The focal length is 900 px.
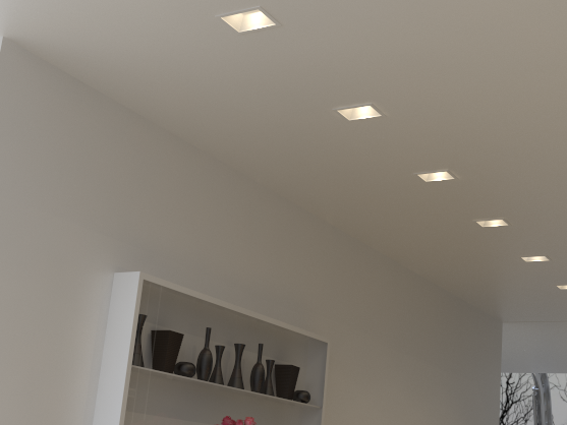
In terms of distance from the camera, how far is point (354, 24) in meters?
3.68

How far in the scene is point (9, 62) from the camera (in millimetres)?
4129

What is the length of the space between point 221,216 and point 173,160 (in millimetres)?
511

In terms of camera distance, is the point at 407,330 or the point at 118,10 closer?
the point at 118,10

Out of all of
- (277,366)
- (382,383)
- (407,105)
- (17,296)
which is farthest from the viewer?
(382,383)

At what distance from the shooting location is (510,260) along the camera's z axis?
22.9 feet

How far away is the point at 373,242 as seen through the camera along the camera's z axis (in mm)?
6845

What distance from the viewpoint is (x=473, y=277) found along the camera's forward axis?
7.61 metres

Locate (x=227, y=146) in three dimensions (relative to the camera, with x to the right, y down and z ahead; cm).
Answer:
(-32, -37, 517)

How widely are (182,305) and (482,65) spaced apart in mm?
1971

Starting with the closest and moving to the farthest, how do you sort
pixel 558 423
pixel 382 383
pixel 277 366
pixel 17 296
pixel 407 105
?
pixel 17 296
pixel 407 105
pixel 277 366
pixel 382 383
pixel 558 423

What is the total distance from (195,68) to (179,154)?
95 centimetres

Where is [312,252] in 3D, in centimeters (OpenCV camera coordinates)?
(20, 28, 622)

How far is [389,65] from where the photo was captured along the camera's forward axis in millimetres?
3987

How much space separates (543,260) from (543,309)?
192cm

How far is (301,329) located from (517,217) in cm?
161

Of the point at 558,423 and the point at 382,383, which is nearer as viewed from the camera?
the point at 382,383

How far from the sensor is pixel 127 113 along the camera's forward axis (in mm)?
4758

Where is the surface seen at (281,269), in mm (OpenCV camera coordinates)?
(-12, 375, 5879)

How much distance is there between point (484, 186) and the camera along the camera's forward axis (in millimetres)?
5384

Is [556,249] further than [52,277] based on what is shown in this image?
Yes

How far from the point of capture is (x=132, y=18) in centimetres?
383

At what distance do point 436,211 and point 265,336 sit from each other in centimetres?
147
